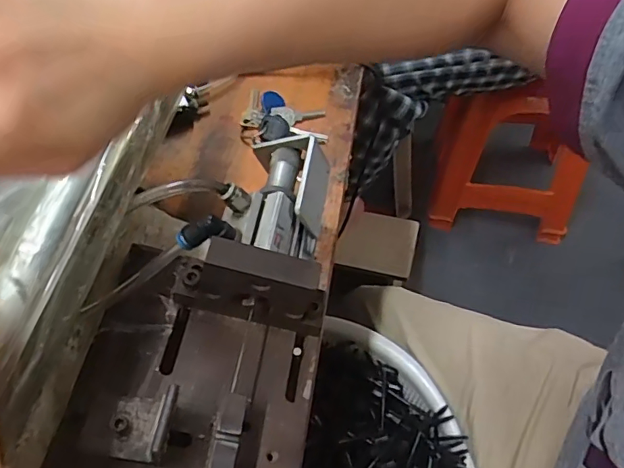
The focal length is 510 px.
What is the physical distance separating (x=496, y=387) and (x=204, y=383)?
0.313 metres

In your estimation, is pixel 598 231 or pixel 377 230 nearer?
pixel 377 230

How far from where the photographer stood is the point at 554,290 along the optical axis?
1.298 meters

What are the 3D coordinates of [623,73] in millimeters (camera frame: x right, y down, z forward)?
(142, -73, 228)

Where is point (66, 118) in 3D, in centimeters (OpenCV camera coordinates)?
(-9.8, -4.6, 20.7)

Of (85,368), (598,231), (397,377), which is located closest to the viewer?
(85,368)

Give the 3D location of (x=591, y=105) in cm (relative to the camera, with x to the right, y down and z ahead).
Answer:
(13.5, -6.2, 24.3)

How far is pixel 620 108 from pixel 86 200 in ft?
0.935

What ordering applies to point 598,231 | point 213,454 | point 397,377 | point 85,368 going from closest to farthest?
point 213,454
point 85,368
point 397,377
point 598,231

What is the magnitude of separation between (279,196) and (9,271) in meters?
0.165

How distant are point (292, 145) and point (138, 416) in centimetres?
22.2

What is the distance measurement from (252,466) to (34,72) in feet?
0.819

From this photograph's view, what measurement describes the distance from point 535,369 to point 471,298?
2.841 feet

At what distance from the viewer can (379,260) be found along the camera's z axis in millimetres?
1093

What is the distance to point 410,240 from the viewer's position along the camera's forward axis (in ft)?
3.664

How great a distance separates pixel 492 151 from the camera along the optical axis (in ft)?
4.880

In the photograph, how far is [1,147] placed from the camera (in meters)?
0.196

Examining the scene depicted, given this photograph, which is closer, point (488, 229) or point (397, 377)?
point (397, 377)

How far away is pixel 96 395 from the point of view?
0.313m

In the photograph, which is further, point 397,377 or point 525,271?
point 525,271

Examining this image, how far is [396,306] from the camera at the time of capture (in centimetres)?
64.7

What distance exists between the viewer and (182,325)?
0.353 m

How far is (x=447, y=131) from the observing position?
44.05 inches
